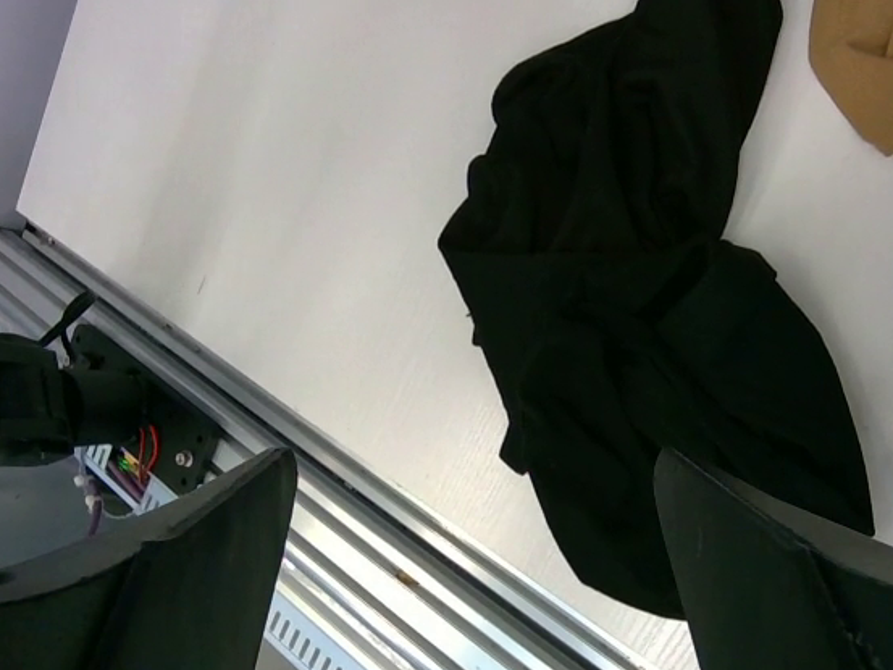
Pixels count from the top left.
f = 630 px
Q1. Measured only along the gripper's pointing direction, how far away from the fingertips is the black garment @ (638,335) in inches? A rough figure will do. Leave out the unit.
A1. 5

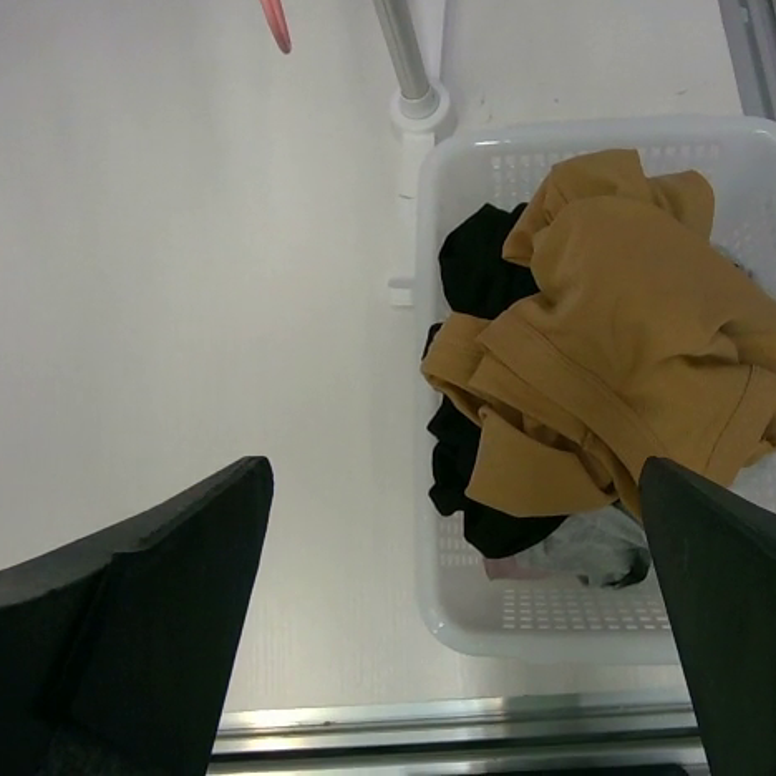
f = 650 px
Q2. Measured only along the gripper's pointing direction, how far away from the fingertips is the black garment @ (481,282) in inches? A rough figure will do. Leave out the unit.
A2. 9

